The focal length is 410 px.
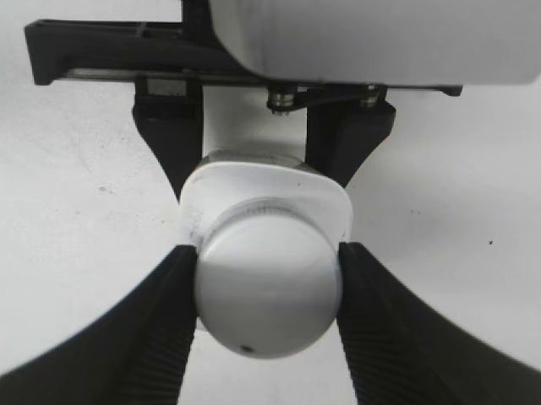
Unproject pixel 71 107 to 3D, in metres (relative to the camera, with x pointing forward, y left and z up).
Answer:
(0.215, 0.103, 0.041)

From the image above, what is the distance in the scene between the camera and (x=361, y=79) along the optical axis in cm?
7.1

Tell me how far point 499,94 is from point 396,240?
96mm

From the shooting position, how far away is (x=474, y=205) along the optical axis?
0.758 ft

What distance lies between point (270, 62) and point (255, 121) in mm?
153

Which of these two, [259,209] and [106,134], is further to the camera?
[106,134]

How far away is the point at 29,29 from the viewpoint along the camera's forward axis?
13.1cm

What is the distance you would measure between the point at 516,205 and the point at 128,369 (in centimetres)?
23.0

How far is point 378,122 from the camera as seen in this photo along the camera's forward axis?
0.488 feet

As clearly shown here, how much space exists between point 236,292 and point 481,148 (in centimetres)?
18.4

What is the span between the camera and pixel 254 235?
9.9 cm

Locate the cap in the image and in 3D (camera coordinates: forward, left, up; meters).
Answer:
(265,291), at (0.099, 0.002, -0.025)

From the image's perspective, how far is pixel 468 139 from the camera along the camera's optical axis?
228 millimetres

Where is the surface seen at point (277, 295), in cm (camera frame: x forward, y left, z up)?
(10.0, -0.1, -2.6)

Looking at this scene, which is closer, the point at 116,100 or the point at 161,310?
the point at 161,310

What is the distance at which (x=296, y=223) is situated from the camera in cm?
10.0

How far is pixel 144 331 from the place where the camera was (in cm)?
7.6
